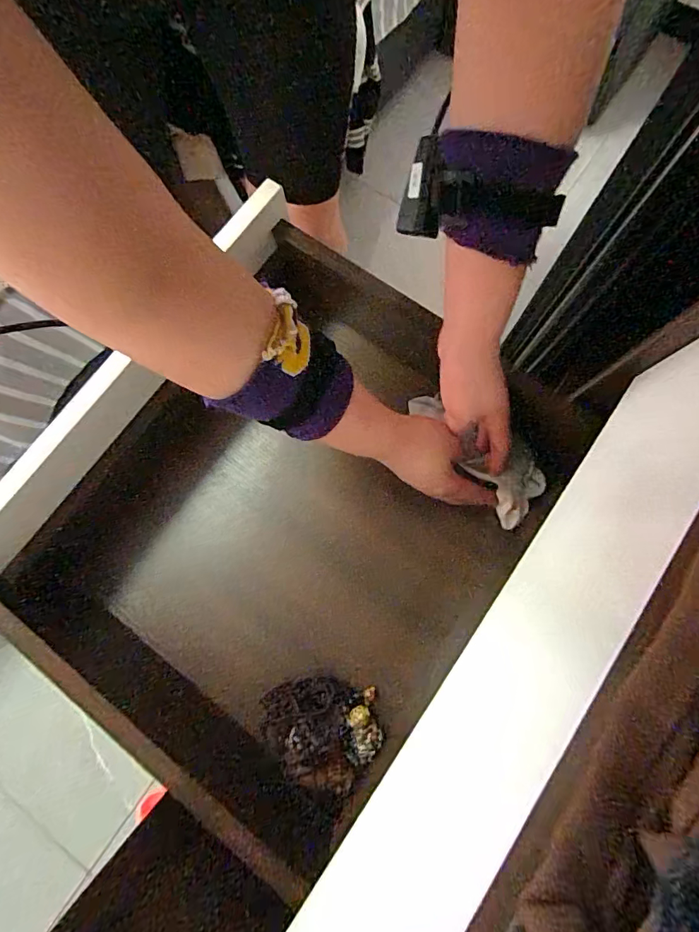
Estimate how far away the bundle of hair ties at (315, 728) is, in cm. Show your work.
Endpoints: (263, 734), (385, 734)
Real span ≈ 11.7 cm
Span in the image = 385 - 263 = 122 px
Focal length ≈ 460 px
Distance = focal length * real span / span in the image = 460 * 11.7 / 122 = 44.1 cm
